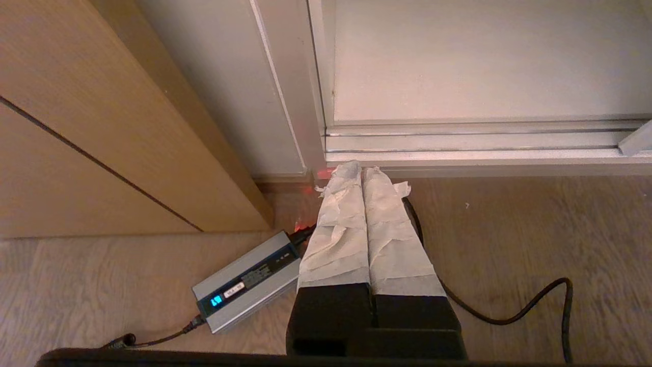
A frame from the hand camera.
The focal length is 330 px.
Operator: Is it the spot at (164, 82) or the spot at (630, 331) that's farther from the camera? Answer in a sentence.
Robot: Of the spot at (164, 82) and the spot at (630, 331), the more distant from the viewpoint is the spot at (630, 331).
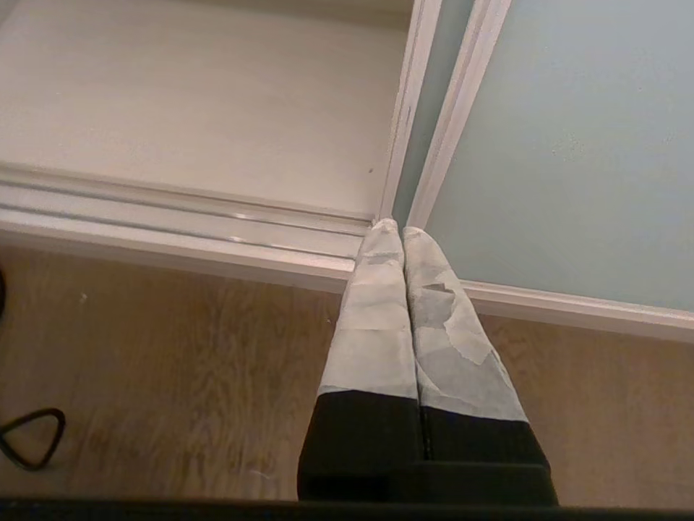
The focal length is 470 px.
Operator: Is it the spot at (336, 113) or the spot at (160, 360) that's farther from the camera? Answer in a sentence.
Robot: Of the spot at (336, 113) and the spot at (160, 360), the more distant from the viewpoint is the spot at (336, 113).
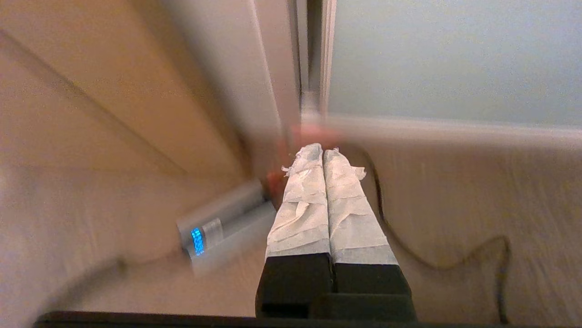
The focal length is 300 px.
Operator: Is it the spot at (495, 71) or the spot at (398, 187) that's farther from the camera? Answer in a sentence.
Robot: Of the spot at (495, 71) and the spot at (398, 187), the more distant from the viewpoint is the spot at (398, 187).
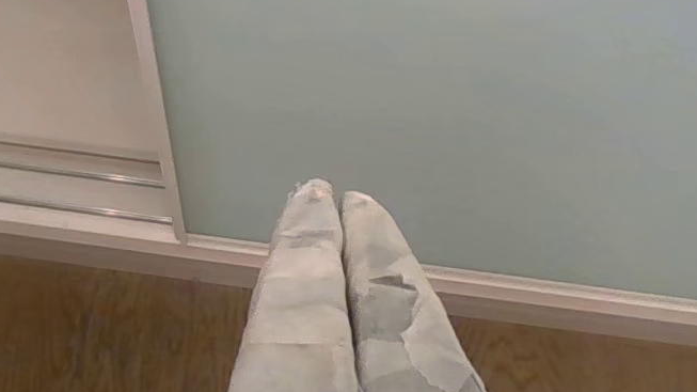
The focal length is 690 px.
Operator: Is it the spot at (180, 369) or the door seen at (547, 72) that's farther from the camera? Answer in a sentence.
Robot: Of the spot at (180, 369) and the door seen at (547, 72), the more distant from the viewpoint is the spot at (180, 369).
